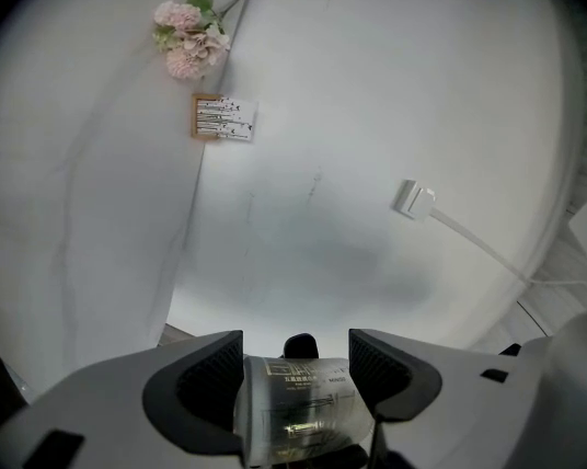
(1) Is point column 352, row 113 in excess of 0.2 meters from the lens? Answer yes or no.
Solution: Yes
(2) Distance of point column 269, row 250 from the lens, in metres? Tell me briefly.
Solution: 0.507 meters, roughly.
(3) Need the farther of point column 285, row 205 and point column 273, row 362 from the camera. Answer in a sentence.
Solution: That would be point column 285, row 205.
